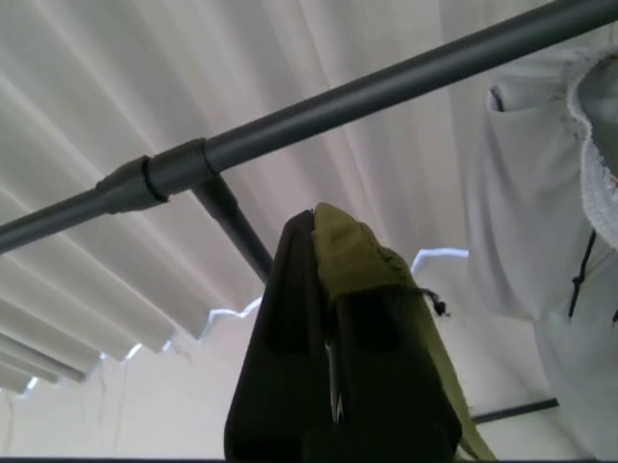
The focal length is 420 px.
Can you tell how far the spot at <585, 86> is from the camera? about 0.34 m
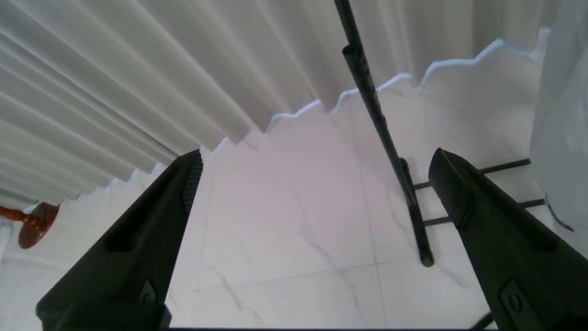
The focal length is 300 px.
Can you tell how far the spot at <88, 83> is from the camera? about 1.25 m
